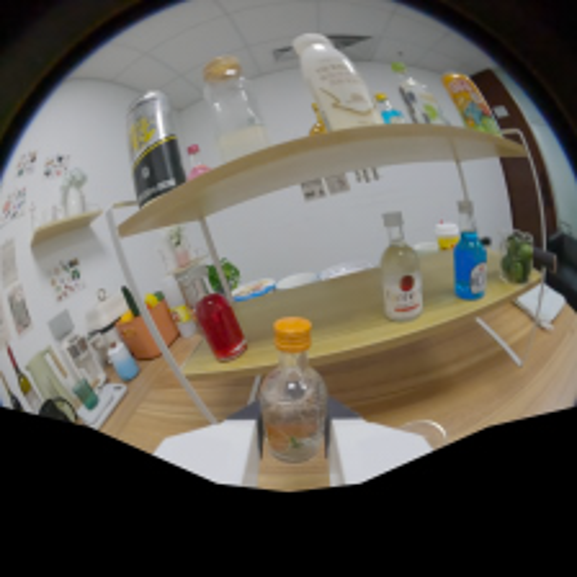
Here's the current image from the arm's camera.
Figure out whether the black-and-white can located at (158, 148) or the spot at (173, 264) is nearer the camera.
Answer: the black-and-white can located at (158, 148)
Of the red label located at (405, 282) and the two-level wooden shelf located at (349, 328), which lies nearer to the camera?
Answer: the red label
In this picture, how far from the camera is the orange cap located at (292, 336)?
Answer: 8.9cm
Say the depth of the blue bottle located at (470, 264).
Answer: 16.1cm
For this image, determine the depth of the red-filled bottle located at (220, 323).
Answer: 20.7cm
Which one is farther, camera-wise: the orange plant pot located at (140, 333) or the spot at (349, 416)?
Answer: the orange plant pot located at (140, 333)
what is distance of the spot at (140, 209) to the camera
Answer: 15.3cm
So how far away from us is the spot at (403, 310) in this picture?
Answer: 18.4cm
